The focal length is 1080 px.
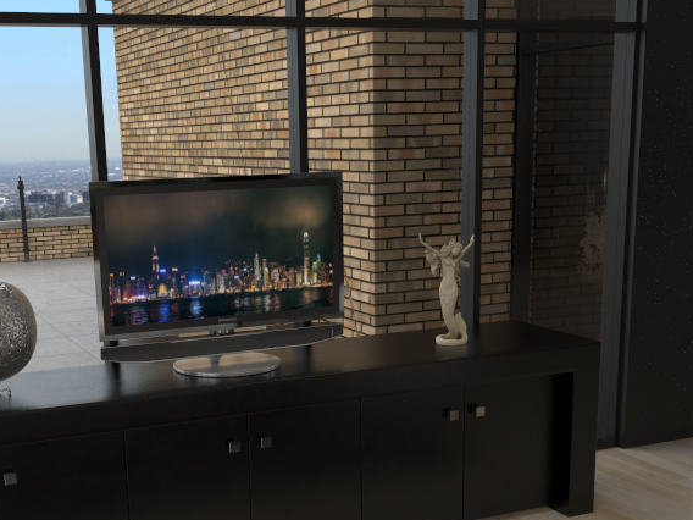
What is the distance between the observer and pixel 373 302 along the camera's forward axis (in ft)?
16.0

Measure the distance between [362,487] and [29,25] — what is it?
2145 mm

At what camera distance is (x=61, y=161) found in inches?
165

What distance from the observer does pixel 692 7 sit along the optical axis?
17.6 feet

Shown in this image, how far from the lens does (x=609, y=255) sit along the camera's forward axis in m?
5.42

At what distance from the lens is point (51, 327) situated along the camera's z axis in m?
4.24

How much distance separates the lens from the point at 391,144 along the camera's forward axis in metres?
4.83

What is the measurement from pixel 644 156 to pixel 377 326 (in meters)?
1.55

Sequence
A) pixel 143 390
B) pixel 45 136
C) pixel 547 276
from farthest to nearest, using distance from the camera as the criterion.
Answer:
pixel 547 276 → pixel 45 136 → pixel 143 390

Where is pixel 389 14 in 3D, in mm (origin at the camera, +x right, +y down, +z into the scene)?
(177, -1025, 4771)

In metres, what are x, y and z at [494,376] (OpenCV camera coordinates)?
(0.58, 0.46, 4.24)

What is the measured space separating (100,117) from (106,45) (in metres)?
0.28

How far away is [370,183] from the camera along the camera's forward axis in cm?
480

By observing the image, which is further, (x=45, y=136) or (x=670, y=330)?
(x=670, y=330)

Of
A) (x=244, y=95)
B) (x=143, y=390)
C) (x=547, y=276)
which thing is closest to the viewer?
(x=143, y=390)

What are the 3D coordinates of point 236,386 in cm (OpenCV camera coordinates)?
(-39, 44, 376)

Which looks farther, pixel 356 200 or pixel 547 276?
pixel 547 276

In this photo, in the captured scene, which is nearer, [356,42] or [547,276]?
[356,42]

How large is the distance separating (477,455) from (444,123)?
59.5 inches

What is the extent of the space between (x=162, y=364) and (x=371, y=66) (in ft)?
5.20

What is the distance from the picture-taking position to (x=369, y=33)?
4.73 m

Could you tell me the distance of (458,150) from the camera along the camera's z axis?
16.4 ft

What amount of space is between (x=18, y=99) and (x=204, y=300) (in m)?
1.04
